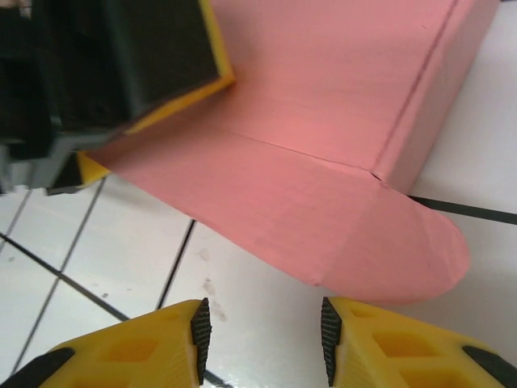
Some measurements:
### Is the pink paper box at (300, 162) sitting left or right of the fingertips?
Pretty sure it's right.

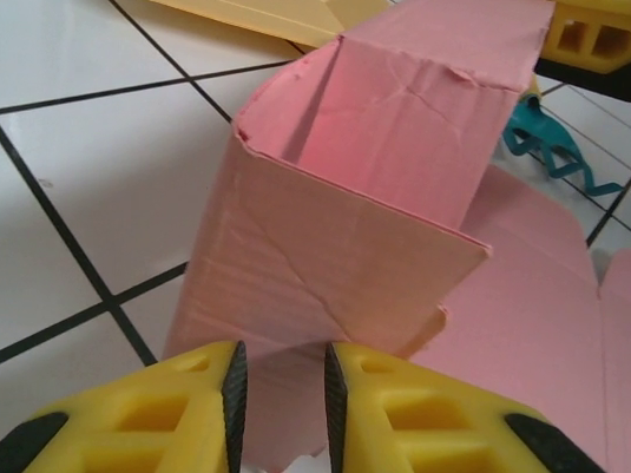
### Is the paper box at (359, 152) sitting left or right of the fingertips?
Pretty sure it's right.

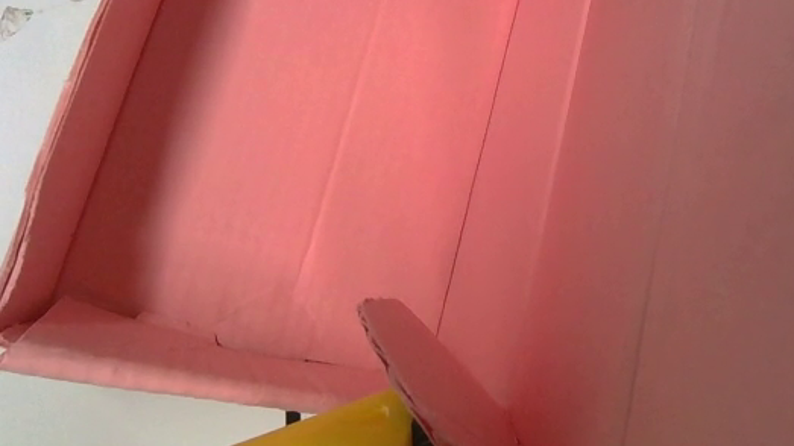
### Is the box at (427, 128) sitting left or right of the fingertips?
Pretty sure it's left.

